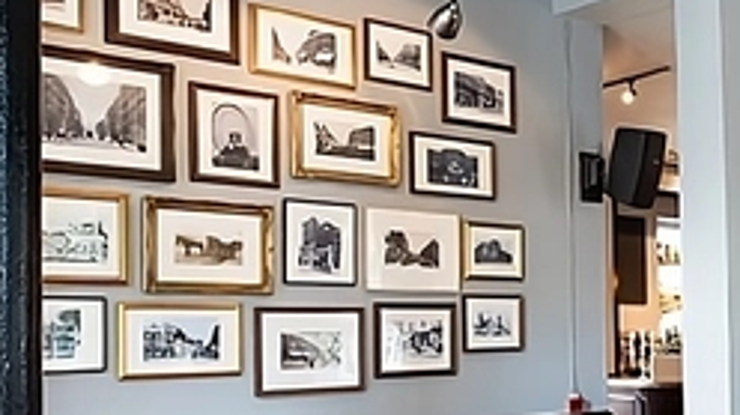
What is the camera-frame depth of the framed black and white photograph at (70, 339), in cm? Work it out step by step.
Opposite edges: (74, 294), (74, 373)
True size parallel to the image plane ≈ 28.6 cm
Size in pixels = 373 - 294 = 79 px
Focal length ≈ 1120 px
Distance = focal length × true size / size in pixels = 1120 × 28.6 / 79 = 405.5 cm
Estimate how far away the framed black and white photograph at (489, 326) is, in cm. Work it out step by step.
Opposite edges: (462, 323), (523, 323)
True size parallel to the image plane ≈ 29.3 cm
Size in pixels = 523 - 462 = 61 px
Distance = focal length × true size / size in pixels = 1120 × 29.3 / 61 = 538.0 cm
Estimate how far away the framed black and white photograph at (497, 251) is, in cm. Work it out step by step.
Opposite edges: (462, 251), (524, 251)
True size parallel to the image plane ≈ 30.1 cm
Size in pixels = 524 - 462 = 62 px
Distance = focal length × true size / size in pixels = 1120 × 30.1 / 62 = 543.7 cm
